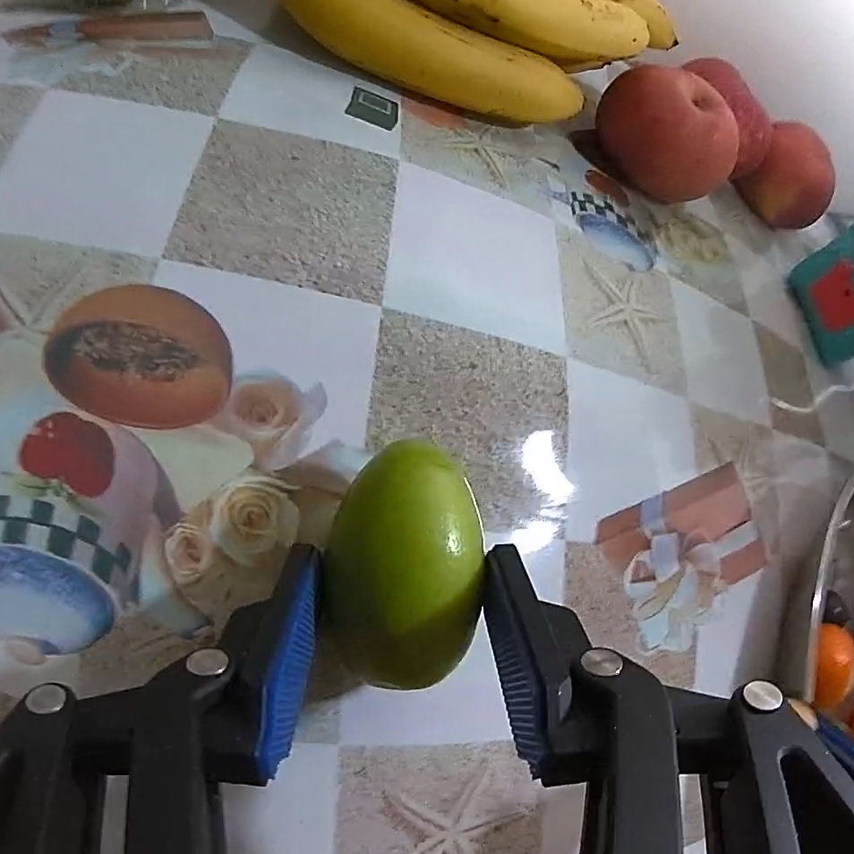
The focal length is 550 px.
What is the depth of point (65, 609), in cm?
10.9
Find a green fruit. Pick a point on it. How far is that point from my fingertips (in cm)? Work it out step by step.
Where the fingertips would meet: at (395, 557), depth: about 13.1 cm
Green fruit: at (403, 566), depth: about 10.1 cm
Forward = object depth - fingertip depth = 10.1 - 13.1 = -3.0 cm
Right of the fingertips: about 0.2 cm
Down from the fingertips: about -0.6 cm
Total distance = sqrt(forward^2 + right^2 + down^2) = sqrt((-3.0)^2 + 0.2^2 + (-0.6)^2) = 3.1 cm
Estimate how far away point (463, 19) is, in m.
0.18
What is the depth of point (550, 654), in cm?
7.6
